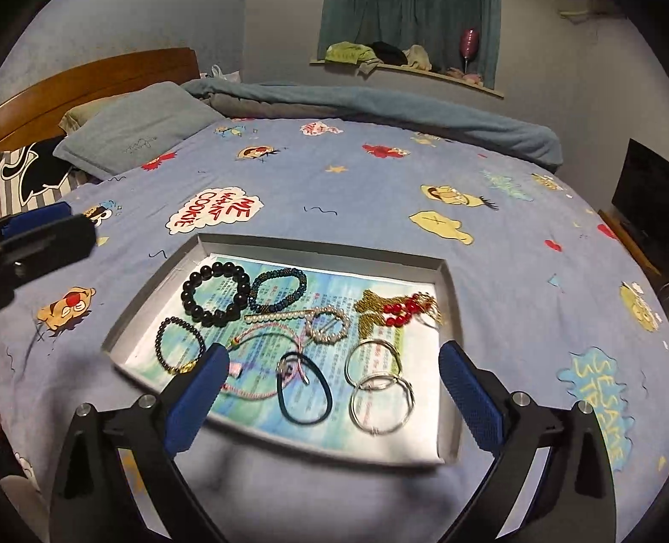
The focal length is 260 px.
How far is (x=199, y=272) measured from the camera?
271 mm

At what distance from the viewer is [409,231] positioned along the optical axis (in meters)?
0.351

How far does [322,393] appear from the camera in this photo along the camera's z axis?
0.181m

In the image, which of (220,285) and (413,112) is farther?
(413,112)

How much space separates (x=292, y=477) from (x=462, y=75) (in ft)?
8.926

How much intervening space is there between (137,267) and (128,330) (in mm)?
125

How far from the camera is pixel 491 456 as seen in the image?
5.06 inches

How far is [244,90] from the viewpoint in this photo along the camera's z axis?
3.167 ft

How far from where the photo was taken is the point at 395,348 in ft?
0.672

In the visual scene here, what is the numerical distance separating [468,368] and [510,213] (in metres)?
0.470

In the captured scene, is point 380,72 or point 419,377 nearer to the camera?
point 419,377

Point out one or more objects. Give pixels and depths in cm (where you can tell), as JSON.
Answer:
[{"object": "dark teal beaded bracelet", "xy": [278, 289]}, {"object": "shallow grey tray", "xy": [447, 288], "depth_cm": 22.9}, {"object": "dark hair tie", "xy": [305, 388]}, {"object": "big black bead bracelet", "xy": [215, 293]}, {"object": "thin dark bead bracelet", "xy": [180, 345]}, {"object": "grey pillow", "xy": [135, 127], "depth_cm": 61.5}]

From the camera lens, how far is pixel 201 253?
0.300 metres

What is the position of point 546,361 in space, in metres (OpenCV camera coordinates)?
(0.214, 0.090, 0.188)

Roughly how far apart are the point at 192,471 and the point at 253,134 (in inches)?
34.91

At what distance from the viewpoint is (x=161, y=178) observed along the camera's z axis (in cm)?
49.6

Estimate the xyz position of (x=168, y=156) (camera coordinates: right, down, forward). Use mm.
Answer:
(-482, -337, 598)

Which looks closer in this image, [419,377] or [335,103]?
[419,377]
